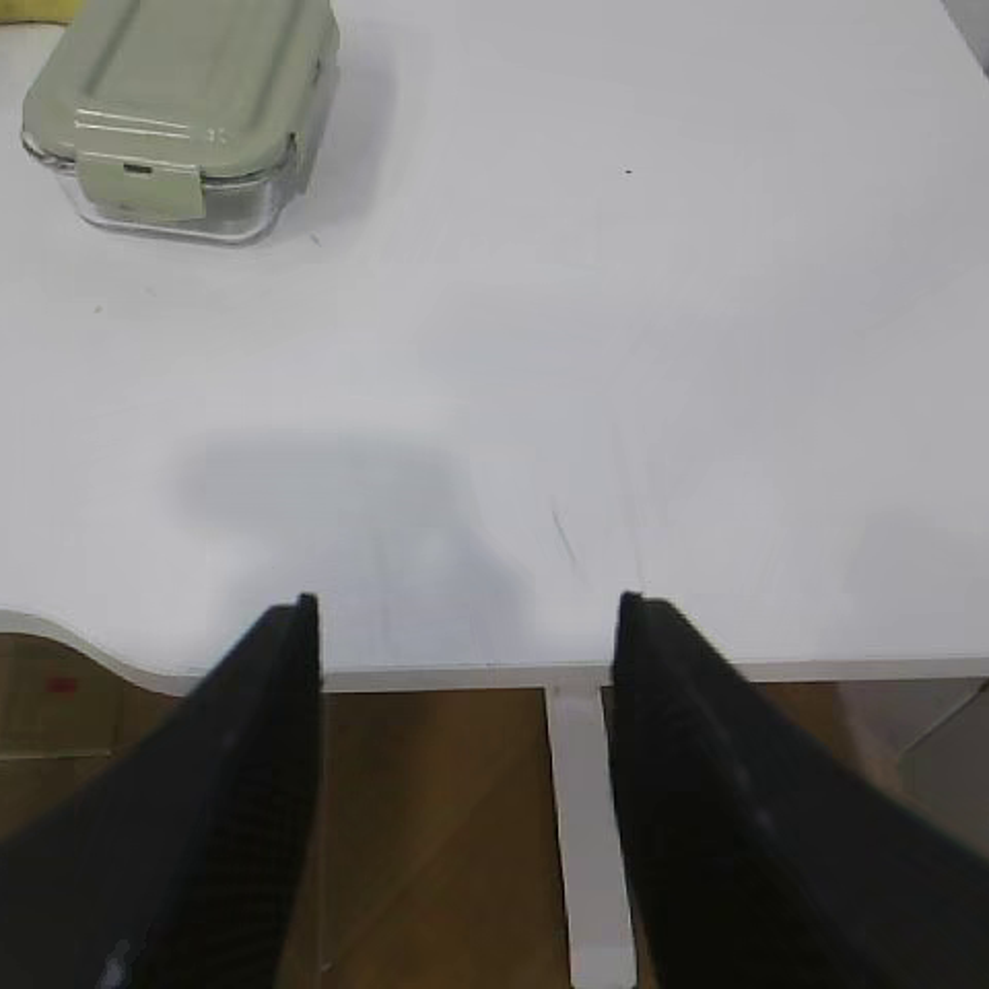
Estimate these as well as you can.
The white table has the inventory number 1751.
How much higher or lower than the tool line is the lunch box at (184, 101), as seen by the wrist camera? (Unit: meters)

About 0.036 m up.

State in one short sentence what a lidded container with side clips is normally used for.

It is normally used for storing or carrying food.

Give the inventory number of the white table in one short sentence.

The white table's inventory number is 1751.

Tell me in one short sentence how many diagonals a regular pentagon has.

A regular pentagon has five diagonals.

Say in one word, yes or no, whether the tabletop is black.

No

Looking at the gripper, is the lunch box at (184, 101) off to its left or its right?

It's left for the lunch box at (184, 101).

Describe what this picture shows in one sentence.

A clear container with a pale green clip-on lid sits on a white table, with two dark gripper fingers reaching in from the bottom of the view.

